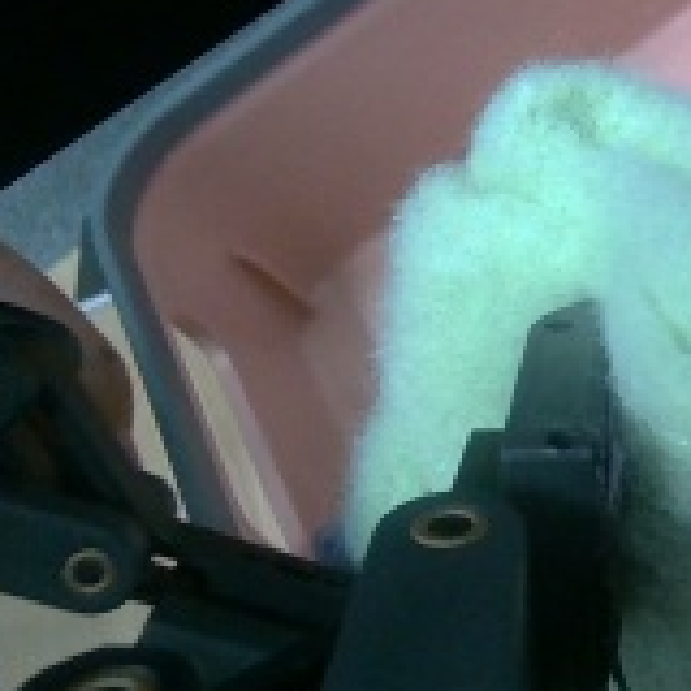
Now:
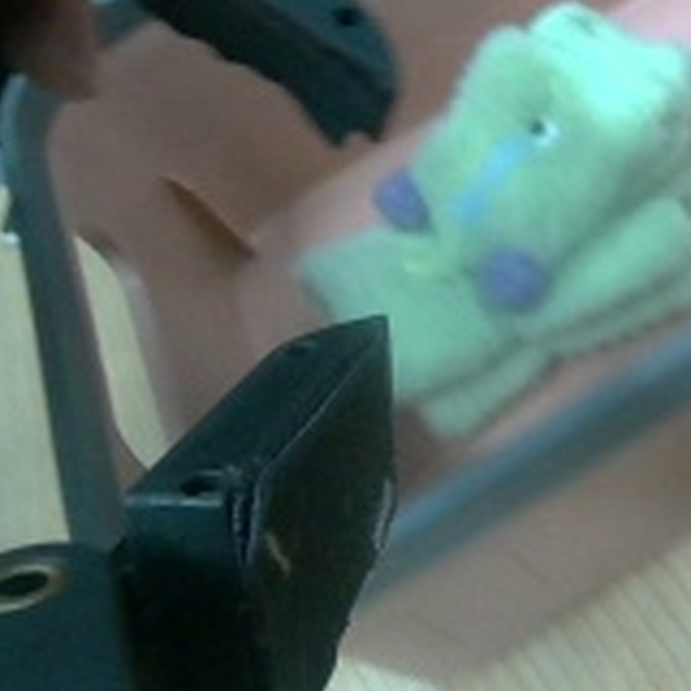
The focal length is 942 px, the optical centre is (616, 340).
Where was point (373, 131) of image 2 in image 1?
moved
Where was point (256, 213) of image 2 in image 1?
[313, 276]
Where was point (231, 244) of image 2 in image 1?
[293, 305]
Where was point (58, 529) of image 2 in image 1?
hidden
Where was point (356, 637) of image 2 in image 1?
hidden
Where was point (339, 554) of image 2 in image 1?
on the gripper
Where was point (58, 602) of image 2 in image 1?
on the gripper
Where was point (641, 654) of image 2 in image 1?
out of view
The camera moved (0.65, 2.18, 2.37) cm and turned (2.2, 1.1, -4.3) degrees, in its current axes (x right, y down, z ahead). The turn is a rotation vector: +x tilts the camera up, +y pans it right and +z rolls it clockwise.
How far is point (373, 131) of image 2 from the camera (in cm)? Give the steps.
Match in image 1: it moved, so can't triangulate
Depth: about 13.9 cm
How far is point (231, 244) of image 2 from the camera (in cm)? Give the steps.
Match in image 1: (293, 305)
Lens distortion: small
Corrected for the turn = (293, 305) rotated by (-2.2, -1.1, 4.3) degrees = (275, 316)
Parallax in y = 316 - 244 = 72 px
Pixels from centre = 316 - 340 = -24 px
Depth = (focal length * move down - pixels from centre * move ahead) / parallax = (942 * 2.18 - (-24) * 2.37) / 72 = (2053.56 - (-56.88)) / 72 = 2110.44 / 72 = 29.3 cm
